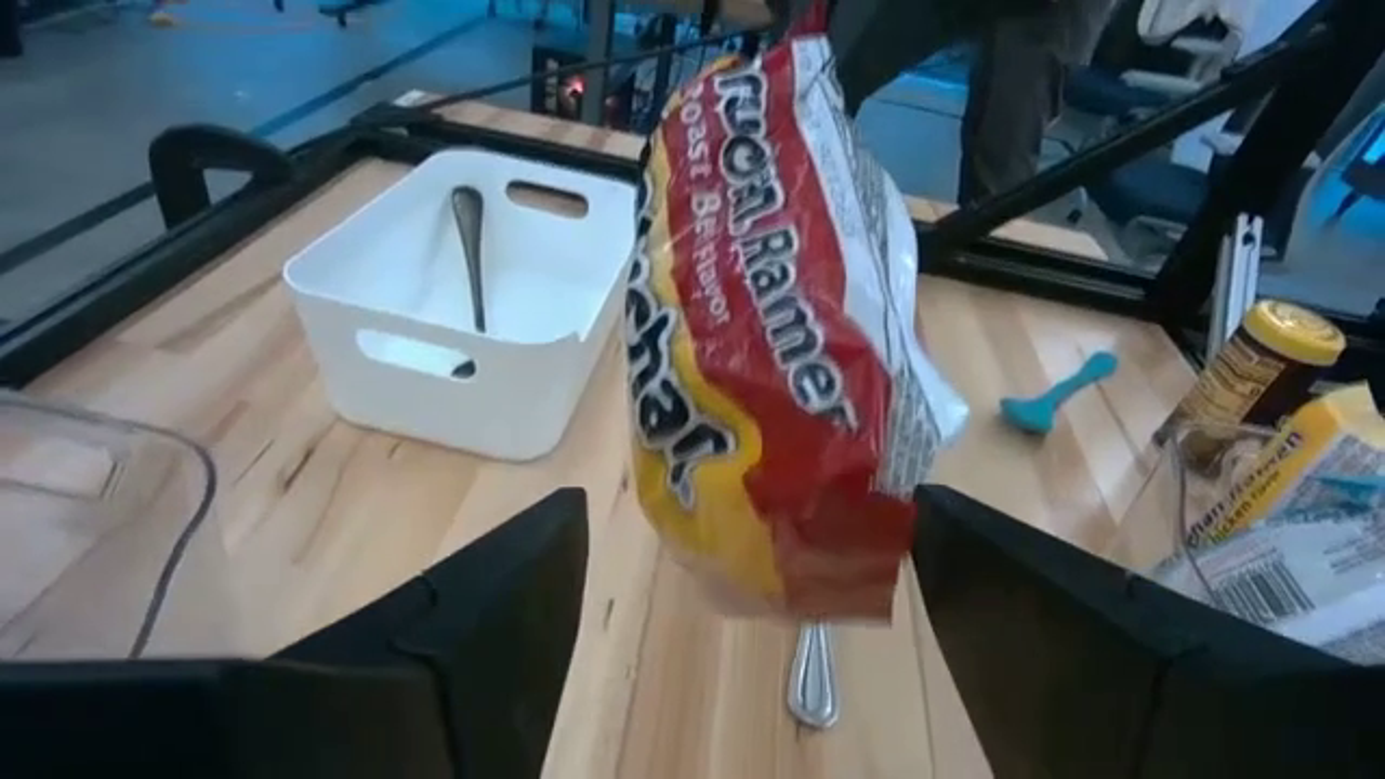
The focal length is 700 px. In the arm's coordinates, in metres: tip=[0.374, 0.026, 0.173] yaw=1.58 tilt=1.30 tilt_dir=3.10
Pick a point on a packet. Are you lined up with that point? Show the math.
Packet: pixel (777, 327)
Spot straight below the gripper: (761, 518)
Offset right in the image ≈ -0.002 m
Offset up in the image ≈ 0.013 m
Image right, in the arm's axes = (cos(yaw), sin(yaw)) = (cos(1.58), sin(1.58)) = (-0.009, 1.000)
Image up, in the arm's axes = (-sin(yaw), cos(yaw)) = (-1.000, -0.009)
Move = offset right × image right + offset up × image up = -0.002 × (-0.009, 1.000) + 0.013 × (-1.000, -0.009) = (-0.013, -0.002) m
Goal = tip + move = (0.374, 0.026) + (-0.013, -0.002) = (0.361, 0.024) m
Distance to move = √((-0.013)² + (-0.002)²) = 0.013 m
Lined up (within 0.02 m)? 0.013 < 0.02, so yes
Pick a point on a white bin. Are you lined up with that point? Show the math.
White bin: pixel (468, 304)
Spot straight below the gripper: (761, 518)
Offset right in the image ≈ -0.136 m
Offset up in the image ≈ 0.326 m
Image right, in the arm's axes = (cos(yaw), sin(yaw)) = (cos(1.58), sin(1.58)) = (-0.009, 1.000)
Image up, in the arm's axes = (-sin(yaw), cos(yaw)) = (-1.000, -0.009)
Move = offset right × image right + offset up × image up = -0.136 × (-0.009, 1.000) + 0.326 × (-1.000, -0.009) = (-0.325, -0.139) m
Goal = tip + move = (0.374, 0.026) + (-0.325, -0.139) = (0.049, -0.113) m
Distance to move = √((-0.325)² + (-0.139)²) = 0.353 m
Lined up (within 0.02 m)? 0.353 ≥ 0.02, so no
